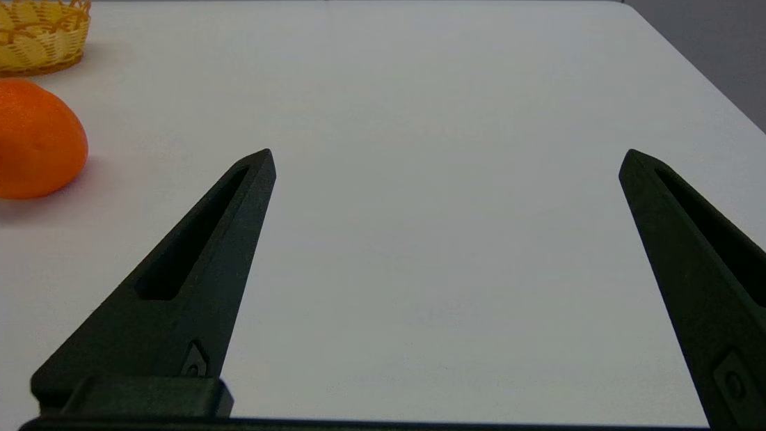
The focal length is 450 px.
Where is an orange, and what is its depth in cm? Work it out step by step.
Position in the image: (21, 132)
Edges: (22, 79), (22, 198)
Size in pixels = 198 - 79 = 119 px
Real size: about 8.1 cm
Depth = focal length * real size / size in pixels = 450 * 8.1 / 119 = 30.6 cm
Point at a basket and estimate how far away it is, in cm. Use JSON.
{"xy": [30, 31], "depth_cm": 45.6}
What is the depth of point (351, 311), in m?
0.26
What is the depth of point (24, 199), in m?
0.32
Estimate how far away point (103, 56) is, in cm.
50.5
